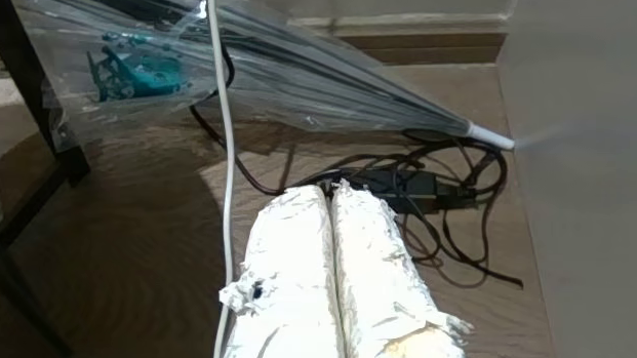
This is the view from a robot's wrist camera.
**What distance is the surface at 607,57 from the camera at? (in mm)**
594

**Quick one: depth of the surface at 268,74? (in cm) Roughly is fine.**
75

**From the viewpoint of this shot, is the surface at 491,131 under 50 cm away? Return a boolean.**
False

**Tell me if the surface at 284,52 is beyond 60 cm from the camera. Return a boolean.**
True

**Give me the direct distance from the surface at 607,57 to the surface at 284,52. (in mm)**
327

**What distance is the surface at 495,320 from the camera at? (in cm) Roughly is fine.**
71

